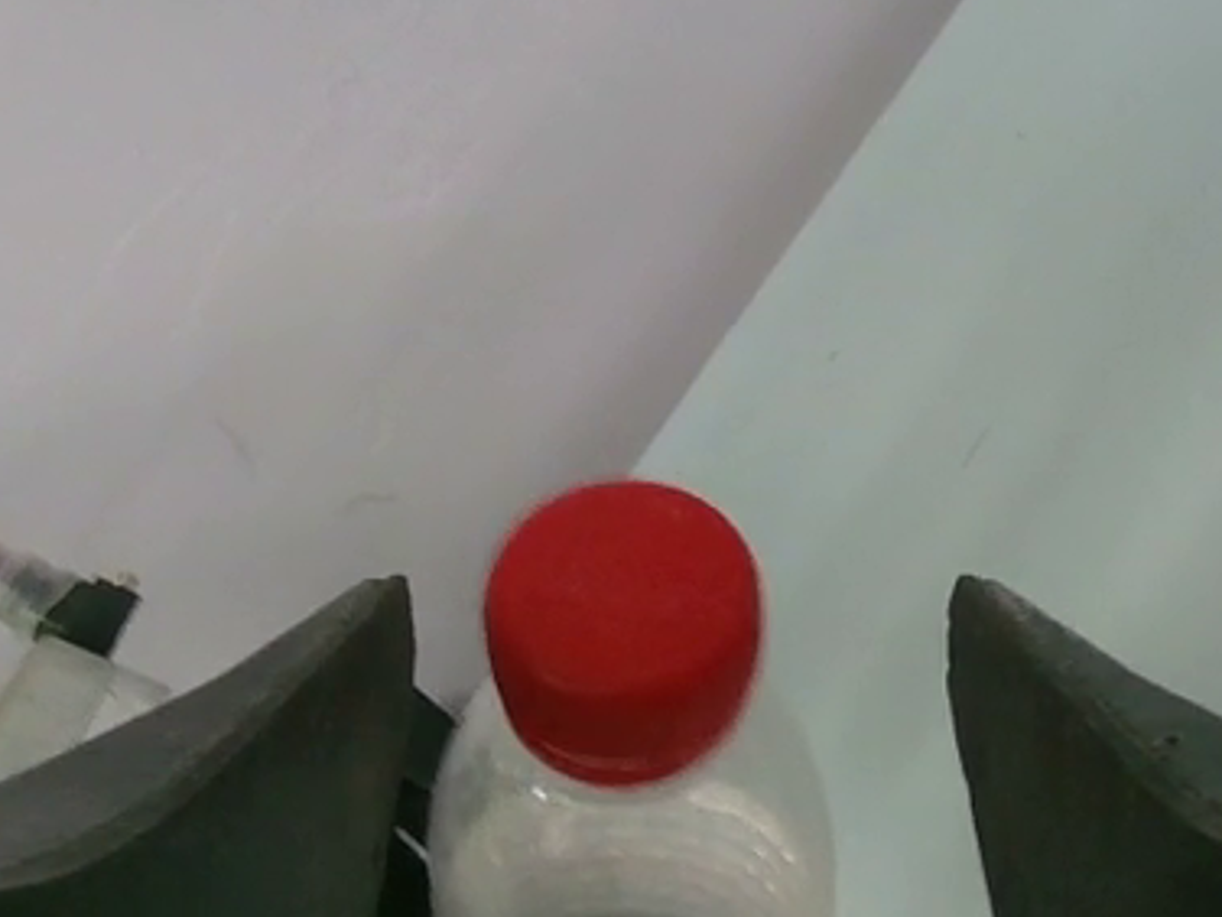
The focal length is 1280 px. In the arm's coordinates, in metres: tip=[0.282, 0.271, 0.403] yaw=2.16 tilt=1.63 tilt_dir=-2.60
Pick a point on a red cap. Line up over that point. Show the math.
Red cap: at (625, 586)
Where the gripper would land: (676, 606)
Error right in the image ≈ 0.000 m
Error up in the image ≈ -0.001 m
Image right, in the arm's axes = (cos(yaw), sin(yaw)) = (cos(2.16), sin(2.16)) = (-0.556, 0.831)
Image up, in the arm's axes = (-sin(yaw), cos(yaw)) = (-0.831, -0.556)
Move = error right · image right + error up · image up = 0.000 · (-0.556, 0.831) + (-0.001) · (-0.831, -0.556) = (0.001, 0.001) m
Target = tip + move = (0.282, 0.271) + (0.001, 0.001) = (0.283, 0.272) m
Length of the move = √(0.001² + 0.001²) = 0.001 m
Lined up already (within 0.02 m)? 0.001 < 0.02, so yes
